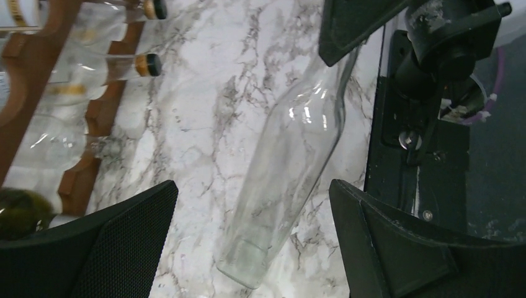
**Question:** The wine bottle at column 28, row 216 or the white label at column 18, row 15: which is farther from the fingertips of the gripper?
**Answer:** The white label

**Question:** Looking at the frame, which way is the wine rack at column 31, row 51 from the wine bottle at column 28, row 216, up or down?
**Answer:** Up

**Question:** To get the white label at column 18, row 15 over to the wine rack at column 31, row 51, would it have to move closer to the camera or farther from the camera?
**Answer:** Closer

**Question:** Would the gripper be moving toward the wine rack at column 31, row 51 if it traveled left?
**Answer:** Yes

